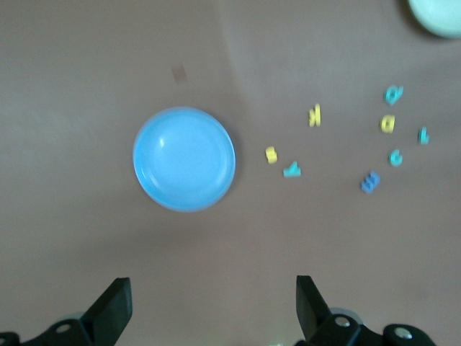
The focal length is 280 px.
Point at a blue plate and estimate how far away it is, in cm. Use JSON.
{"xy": [183, 151], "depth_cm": 55.7}
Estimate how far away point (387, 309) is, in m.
0.634
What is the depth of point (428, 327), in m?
0.643
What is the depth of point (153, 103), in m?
0.542
